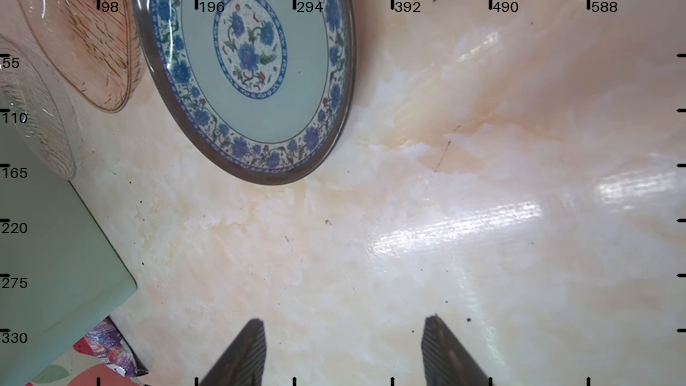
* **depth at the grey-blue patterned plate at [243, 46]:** 16.9 cm
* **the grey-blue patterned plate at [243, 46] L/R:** left
